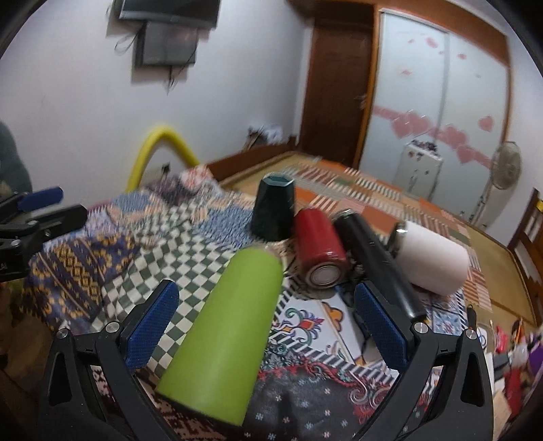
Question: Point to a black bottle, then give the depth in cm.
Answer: x=377, y=261, 20.9 cm

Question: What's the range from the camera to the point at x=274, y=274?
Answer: 19.2 cm.

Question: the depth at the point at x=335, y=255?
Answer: 21.7 cm.

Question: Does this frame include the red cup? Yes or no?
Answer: Yes.

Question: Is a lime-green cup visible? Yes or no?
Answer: Yes.

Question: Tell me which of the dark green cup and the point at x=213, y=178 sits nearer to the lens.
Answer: The dark green cup.

